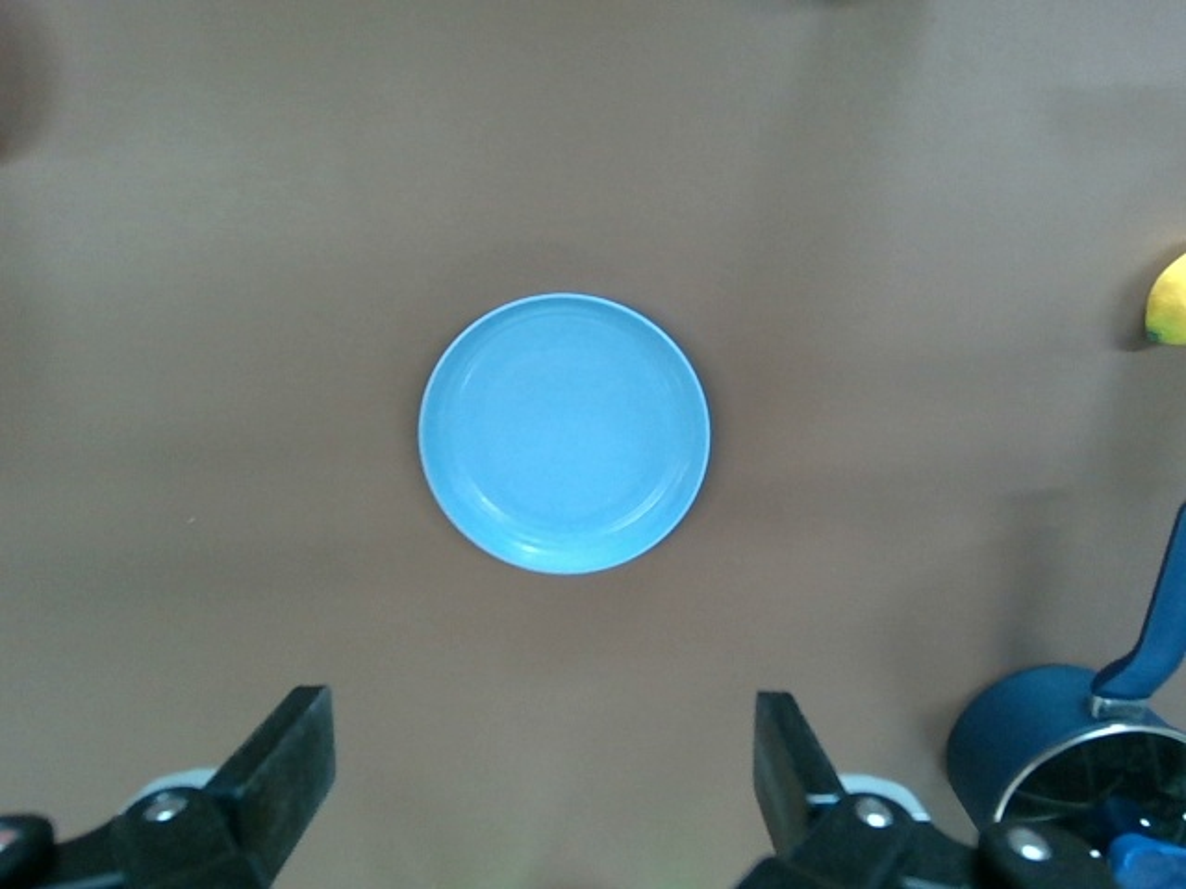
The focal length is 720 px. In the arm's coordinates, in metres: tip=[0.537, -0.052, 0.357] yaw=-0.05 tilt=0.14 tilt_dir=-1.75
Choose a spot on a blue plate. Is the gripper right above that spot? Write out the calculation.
Blue plate: pixel (566, 408)
Where the gripper would land: (585, 409)
Error right in the picture ≈ -0.013 m
Error up in the picture ≈ 0.001 m
Picture right, in the arm's axes = (cos(yaw), sin(yaw)) = (cos(-0.05), sin(-0.05)) = (0.999, -0.050)
Picture up, in the arm's axes = (-sin(yaw), cos(yaw)) = (0.050, 0.999)
Move = error right × picture right + error up × picture up = -0.013 × (0.999, -0.050) + 0.001 × (0.050, 0.999) = (-0.013, 0.002) m
Target = tip + move = (0.537, -0.052) + (-0.013, 0.002) = (0.524, -0.050) m
Length of the move = √((-0.013)² + 0.002²) = 0.013 m
Lined up (within 0.02 m)? 0.013 < 0.02, so yes
